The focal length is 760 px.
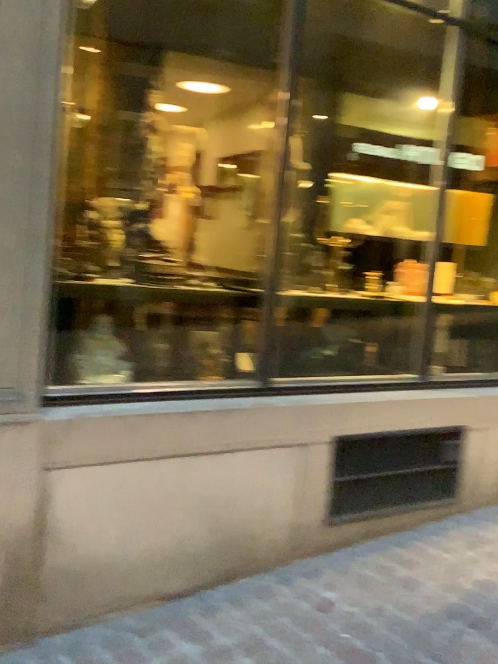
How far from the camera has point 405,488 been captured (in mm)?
2871

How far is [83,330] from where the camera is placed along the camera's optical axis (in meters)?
2.24

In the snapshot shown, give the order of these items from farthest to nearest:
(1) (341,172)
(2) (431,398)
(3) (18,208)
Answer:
1. (1) (341,172)
2. (2) (431,398)
3. (3) (18,208)

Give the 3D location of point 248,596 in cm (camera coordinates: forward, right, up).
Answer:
(248, 0, -85)

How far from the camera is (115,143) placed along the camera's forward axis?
2805mm

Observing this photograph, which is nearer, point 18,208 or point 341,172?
point 18,208

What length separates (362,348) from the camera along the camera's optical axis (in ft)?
10.2

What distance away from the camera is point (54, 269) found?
208 centimetres

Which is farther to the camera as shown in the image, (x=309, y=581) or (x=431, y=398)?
(x=431, y=398)

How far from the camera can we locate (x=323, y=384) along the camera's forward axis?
2.80 m

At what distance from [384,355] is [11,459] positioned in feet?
5.35

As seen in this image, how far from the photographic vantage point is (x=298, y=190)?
2.95 m

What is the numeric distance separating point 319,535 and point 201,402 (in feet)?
2.26

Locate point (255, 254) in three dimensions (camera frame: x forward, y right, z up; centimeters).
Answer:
(254, 2, 26)

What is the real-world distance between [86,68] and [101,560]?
1.41 m

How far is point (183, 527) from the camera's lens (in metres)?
2.40

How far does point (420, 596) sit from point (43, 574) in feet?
3.93

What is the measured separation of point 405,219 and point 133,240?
1.25 metres

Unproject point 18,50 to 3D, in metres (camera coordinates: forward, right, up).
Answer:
(1.95, -0.59, 0.72)

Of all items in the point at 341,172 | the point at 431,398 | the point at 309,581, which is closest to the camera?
the point at 309,581

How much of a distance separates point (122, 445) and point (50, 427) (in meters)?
0.23

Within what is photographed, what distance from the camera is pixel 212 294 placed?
2.59 meters

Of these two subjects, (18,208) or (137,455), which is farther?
(137,455)
